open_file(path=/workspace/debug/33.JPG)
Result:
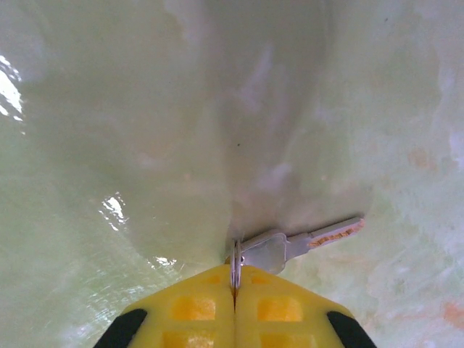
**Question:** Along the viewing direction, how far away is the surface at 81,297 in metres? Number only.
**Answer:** 0.087

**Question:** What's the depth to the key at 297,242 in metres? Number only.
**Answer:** 0.099

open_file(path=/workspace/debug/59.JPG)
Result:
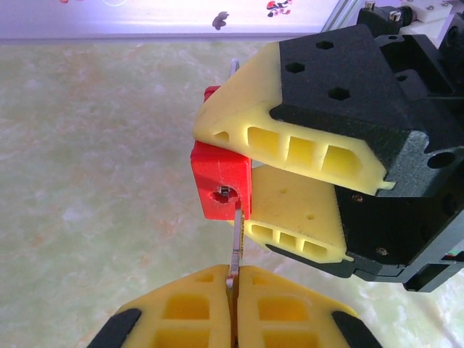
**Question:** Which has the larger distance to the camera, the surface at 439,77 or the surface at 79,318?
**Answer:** surface at 79,318

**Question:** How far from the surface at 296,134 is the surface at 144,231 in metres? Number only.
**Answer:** 0.324

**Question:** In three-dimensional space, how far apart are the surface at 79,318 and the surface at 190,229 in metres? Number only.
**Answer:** 0.156

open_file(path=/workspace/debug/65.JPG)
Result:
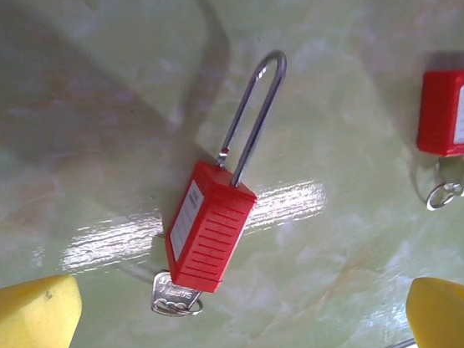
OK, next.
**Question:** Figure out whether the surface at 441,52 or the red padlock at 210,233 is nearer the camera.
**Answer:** red padlock at 210,233

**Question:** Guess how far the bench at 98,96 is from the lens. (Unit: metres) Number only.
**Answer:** 0.142

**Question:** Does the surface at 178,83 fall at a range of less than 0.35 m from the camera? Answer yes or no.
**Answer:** Yes

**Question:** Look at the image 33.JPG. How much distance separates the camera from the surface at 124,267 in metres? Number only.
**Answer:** 0.084

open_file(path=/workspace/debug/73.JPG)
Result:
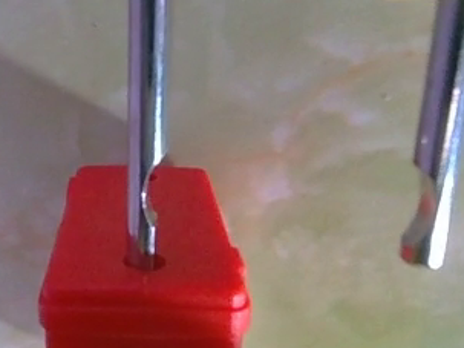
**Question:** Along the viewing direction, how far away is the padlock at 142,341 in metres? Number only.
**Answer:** 0.058

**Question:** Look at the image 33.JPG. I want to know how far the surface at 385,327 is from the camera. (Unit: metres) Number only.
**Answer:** 0.170

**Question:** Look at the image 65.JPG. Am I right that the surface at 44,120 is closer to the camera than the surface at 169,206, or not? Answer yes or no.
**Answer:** Yes

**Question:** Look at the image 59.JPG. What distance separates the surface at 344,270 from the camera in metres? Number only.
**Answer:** 0.120

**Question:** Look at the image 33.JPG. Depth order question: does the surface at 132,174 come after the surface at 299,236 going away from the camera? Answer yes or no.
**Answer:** No

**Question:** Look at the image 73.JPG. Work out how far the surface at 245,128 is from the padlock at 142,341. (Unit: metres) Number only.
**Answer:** 0.043

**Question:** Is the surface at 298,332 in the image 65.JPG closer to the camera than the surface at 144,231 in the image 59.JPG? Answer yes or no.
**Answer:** Yes

